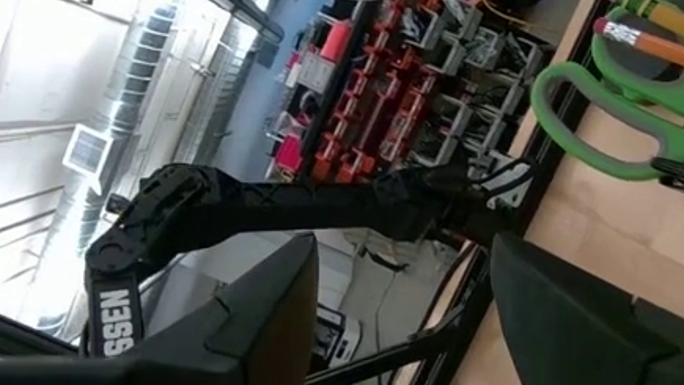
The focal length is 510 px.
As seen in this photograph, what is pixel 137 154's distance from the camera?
4414 millimetres

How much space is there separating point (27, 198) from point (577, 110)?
162.24 inches

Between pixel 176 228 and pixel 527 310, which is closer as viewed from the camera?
pixel 527 310

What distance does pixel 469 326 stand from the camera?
596mm

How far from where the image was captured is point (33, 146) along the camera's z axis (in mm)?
3594

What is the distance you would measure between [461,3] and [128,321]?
1.935 meters

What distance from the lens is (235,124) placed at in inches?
205.22

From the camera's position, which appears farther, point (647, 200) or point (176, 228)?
point (176, 228)

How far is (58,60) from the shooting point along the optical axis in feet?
11.211

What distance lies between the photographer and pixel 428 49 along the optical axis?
6.770ft

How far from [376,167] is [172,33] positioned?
8.138ft

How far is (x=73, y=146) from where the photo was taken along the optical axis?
13.041 feet

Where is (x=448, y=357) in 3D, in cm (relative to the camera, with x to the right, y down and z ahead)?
(12.5, 19.3, 60.4)

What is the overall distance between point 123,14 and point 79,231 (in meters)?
1.792

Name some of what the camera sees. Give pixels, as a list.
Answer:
- scissors (667, 117)

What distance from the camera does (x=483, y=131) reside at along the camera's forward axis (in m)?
2.143

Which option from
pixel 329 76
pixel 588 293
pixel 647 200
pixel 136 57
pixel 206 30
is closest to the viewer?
pixel 588 293

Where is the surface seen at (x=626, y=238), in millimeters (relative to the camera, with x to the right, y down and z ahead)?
(221, 35, 391)
